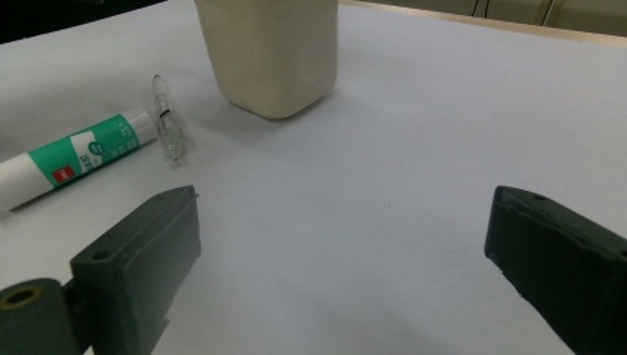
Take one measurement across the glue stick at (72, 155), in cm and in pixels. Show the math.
True size: about 2.4 cm
Edge pixels: (64, 138), (81, 174)
Size in the image = sqrt((81 - 64)^2 + (174 - 138)^2) = 40 px
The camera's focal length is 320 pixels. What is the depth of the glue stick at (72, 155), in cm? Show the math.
Depth = focal length * true size / size in the image = 320 * 2.4 / 40 = 19.2 cm
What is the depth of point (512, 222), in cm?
8.3
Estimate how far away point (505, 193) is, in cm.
8.6
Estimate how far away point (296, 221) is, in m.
0.172
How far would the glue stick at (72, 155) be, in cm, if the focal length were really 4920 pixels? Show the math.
Depth = focal length * true size / size in the image = 4920 * 2.4 / 40 = 295.2 cm
